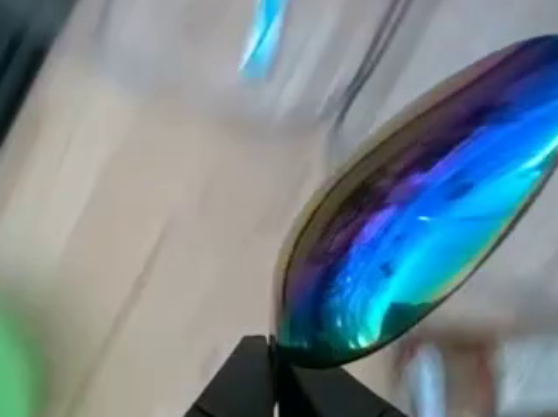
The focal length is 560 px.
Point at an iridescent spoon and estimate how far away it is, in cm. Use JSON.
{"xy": [404, 224], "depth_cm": 7.9}
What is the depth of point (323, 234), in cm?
8.4
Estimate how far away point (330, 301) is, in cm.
8.3
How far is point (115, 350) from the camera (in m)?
0.32
